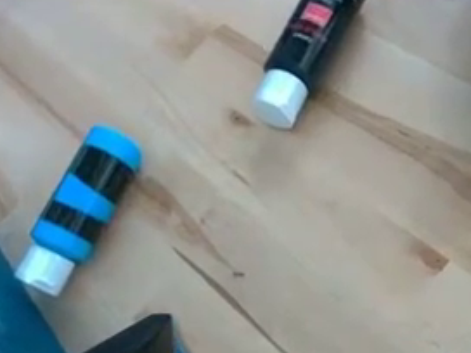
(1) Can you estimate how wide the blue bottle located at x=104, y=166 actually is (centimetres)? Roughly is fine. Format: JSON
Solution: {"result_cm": 3}
